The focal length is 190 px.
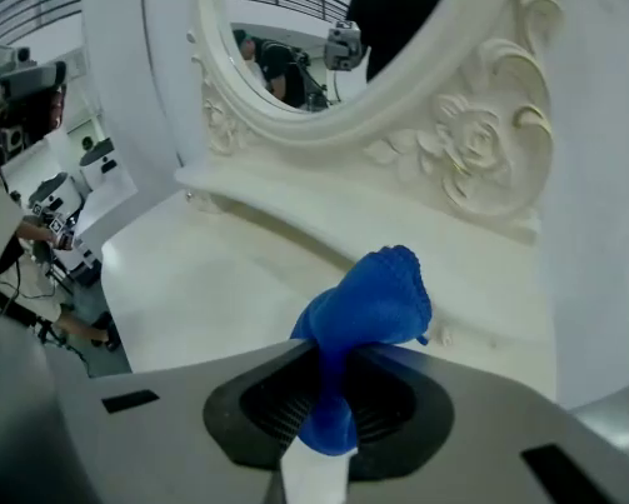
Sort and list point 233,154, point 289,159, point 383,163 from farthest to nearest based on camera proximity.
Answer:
point 233,154
point 289,159
point 383,163

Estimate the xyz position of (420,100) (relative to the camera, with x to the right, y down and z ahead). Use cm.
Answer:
(10.9, -16.1, 14.8)

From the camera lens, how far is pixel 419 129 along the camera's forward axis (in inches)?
6.81

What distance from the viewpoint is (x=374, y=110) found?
18.5cm

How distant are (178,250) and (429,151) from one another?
46.4cm

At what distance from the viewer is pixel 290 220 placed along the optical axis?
234 millimetres

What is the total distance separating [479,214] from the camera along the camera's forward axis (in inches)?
7.04

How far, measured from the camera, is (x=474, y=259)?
17.0 cm

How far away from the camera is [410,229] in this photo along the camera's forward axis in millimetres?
210

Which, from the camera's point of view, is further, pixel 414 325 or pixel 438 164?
pixel 438 164

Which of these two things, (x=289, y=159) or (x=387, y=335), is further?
(x=289, y=159)

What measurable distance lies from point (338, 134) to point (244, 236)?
0.246 meters

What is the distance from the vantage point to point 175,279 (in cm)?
29.7

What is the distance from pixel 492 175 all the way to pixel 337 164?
21.1 centimetres

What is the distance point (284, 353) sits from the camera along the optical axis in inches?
3.33

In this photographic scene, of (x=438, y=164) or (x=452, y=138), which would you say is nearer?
(x=452, y=138)

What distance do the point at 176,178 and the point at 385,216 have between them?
497 millimetres

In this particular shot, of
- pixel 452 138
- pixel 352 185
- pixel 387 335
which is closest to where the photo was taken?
pixel 387 335

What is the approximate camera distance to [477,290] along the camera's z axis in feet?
0.476

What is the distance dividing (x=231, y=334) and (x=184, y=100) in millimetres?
755

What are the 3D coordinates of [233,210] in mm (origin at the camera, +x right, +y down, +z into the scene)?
(-194, -97, 428)

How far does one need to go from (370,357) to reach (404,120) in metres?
0.234

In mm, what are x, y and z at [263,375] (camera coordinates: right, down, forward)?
(-20, 48, 65)
